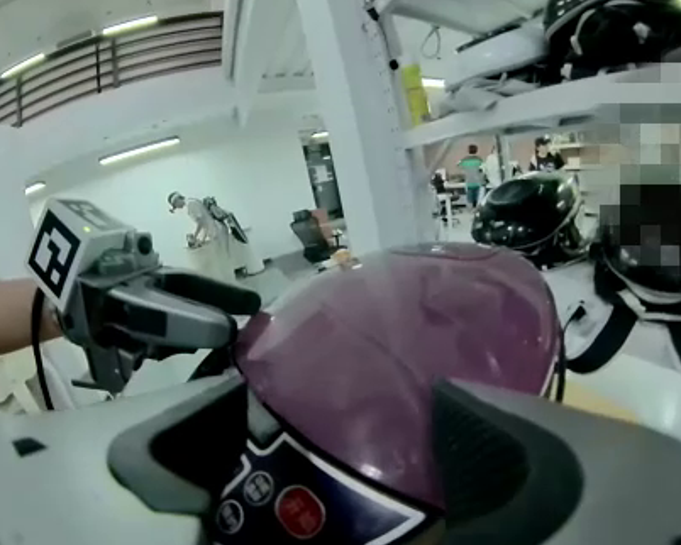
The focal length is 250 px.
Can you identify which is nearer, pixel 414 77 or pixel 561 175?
pixel 414 77

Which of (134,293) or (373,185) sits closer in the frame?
(134,293)

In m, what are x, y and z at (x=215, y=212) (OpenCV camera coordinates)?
(-1.655, -0.780, 3.129)

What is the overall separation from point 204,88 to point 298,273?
9.383 feet

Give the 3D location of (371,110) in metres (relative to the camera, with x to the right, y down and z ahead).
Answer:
(0.095, -0.485, 0.679)

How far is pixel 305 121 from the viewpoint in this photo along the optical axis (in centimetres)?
401.8

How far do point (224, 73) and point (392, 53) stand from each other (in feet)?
9.556

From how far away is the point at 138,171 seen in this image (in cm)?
304.7

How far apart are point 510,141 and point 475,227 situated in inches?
20.36

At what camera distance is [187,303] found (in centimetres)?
16.6

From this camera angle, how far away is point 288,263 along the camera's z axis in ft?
14.106

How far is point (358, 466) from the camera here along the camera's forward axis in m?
0.094

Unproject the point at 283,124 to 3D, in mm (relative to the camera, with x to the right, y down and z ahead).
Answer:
(-970, -2506, 3866)

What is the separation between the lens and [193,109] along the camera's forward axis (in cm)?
251.5

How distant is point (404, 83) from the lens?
0.607 m

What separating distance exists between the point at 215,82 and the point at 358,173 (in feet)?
9.924

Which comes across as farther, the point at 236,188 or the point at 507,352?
the point at 236,188

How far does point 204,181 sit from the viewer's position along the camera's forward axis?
352.2 centimetres

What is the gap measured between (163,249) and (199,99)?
224.8 cm

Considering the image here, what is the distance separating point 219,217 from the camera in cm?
318.3

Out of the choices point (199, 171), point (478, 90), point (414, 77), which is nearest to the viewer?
point (478, 90)

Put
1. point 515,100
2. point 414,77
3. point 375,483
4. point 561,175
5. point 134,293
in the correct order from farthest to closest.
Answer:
1. point 561,175
2. point 414,77
3. point 515,100
4. point 134,293
5. point 375,483

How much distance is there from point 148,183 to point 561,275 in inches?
178.16
